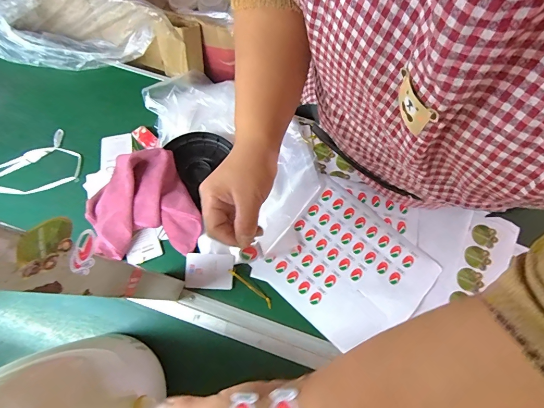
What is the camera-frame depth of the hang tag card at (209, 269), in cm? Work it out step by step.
Edges: (185, 267), (233, 267)
True size parallel to the image plane: about 7.1 cm
Apparent size = 233 - 185 = 48 px
Focal length: about 320 px
Depth = focal length * true size / apparent size = 320 * 7.1 / 48 = 47.3 cm
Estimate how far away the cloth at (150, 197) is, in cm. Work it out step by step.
Edges: (84, 215), (201, 215)
True size parallel to the image plane: about 17.2 cm
Apparent size = 201 - 84 = 117 px
Depth = focal length * true size / apparent size = 320 * 17.2 / 117 = 47.0 cm
